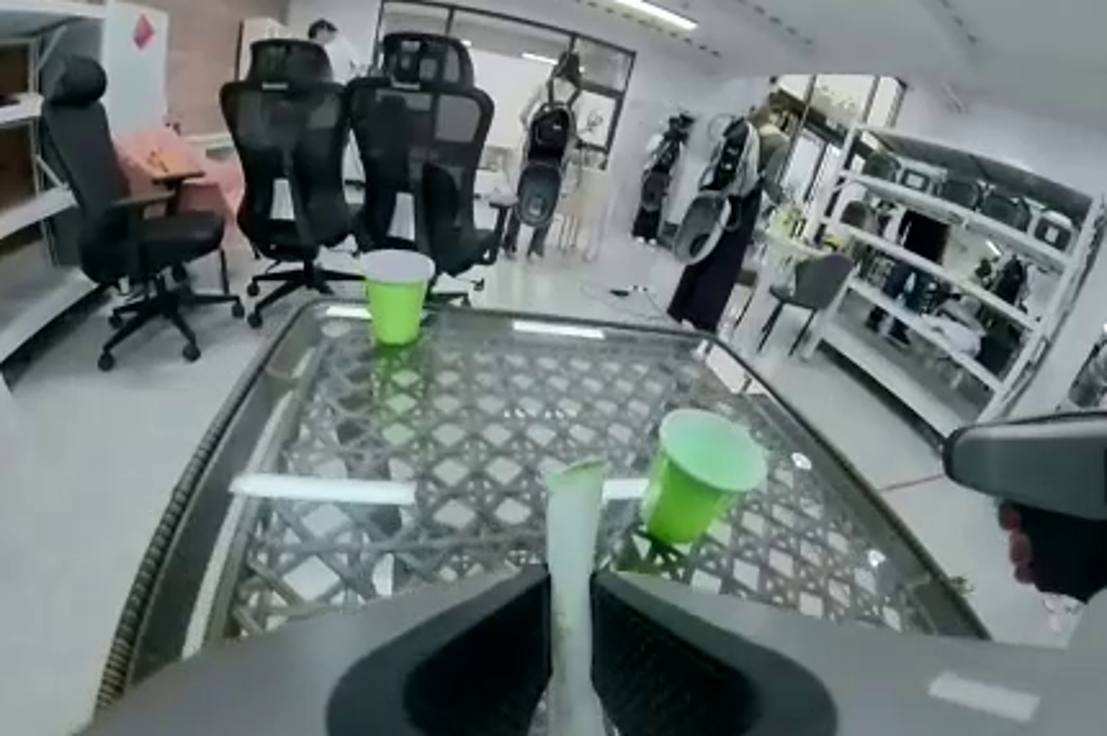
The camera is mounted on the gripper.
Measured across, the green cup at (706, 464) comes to 5.8 cm.
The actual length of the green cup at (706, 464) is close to 8.7 cm.
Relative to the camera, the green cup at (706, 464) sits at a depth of 22.8 cm.
